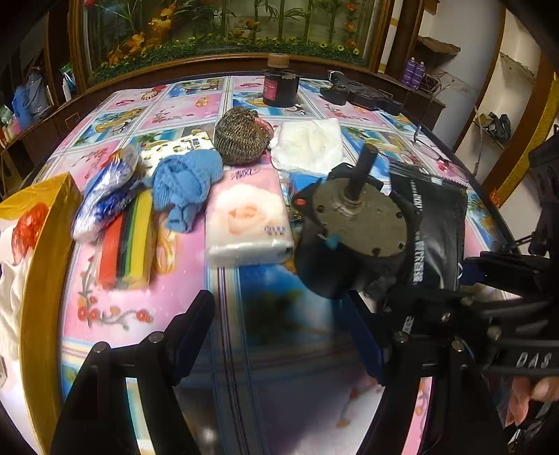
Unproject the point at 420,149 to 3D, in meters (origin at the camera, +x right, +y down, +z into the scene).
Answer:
(0.249, -0.151, 0.294)

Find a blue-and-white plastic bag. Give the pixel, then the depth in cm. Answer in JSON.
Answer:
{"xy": [105, 196], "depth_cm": 11.6}

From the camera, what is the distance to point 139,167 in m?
0.143

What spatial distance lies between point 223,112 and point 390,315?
1.068 feet

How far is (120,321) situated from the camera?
10.7cm

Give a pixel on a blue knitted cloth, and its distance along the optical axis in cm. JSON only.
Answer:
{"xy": [185, 182], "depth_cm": 12.8}

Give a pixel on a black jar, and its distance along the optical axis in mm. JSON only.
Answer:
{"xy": [281, 88], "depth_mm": 280}

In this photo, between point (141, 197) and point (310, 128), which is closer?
point (141, 197)

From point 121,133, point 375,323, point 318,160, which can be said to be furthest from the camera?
point 121,133

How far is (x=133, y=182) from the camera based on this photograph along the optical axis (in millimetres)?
136

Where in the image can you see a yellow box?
(38, 245)

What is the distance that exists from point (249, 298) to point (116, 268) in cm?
9.1

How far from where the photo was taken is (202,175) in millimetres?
131

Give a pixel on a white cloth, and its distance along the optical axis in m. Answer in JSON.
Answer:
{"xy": [307, 144], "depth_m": 0.212}

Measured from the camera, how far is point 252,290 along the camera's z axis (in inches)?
5.26

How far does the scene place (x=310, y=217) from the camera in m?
0.105

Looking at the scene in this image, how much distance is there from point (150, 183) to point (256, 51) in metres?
1.195

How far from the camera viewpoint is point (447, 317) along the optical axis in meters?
0.081

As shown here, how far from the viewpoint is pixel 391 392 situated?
0.046 metres

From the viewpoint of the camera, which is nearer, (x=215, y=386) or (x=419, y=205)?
(x=215, y=386)

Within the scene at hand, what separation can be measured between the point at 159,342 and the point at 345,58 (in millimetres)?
1471

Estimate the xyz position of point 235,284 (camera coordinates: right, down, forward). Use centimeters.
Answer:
(-2.8, 3.1, 13.5)

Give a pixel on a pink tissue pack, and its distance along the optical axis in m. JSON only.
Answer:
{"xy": [245, 217], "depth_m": 0.134}
